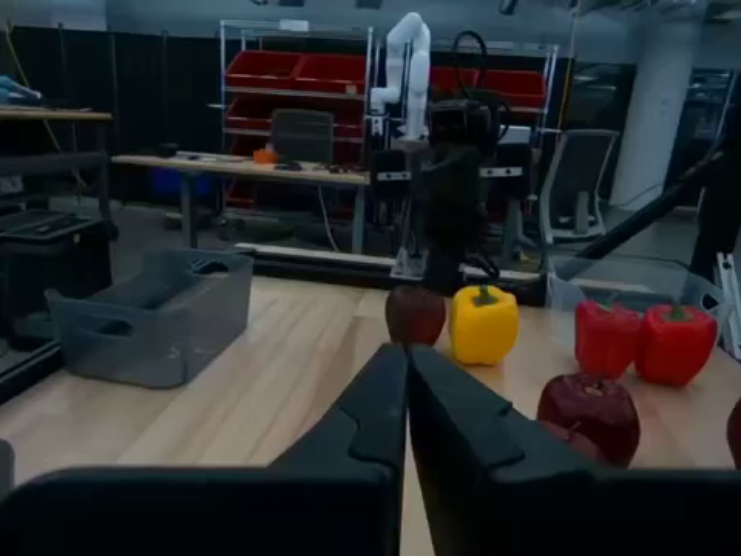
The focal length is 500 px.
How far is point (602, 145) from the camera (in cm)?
287.0
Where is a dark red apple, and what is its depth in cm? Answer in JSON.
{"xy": [585, 402], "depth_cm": 34.1}
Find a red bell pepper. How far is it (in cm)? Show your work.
Pixel: (678, 337)
Endpoints: (671, 385), (682, 305)
Size in the image = sqrt((682 - 671)**2 + (385 - 305)**2) = 81 px
Actual size ~ 8.3 cm
Depth = focal length * actual size / size in the image = 500 * 8.3 / 81 = 51.2 cm
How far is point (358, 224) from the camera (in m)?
3.131
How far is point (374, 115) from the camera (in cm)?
257.2
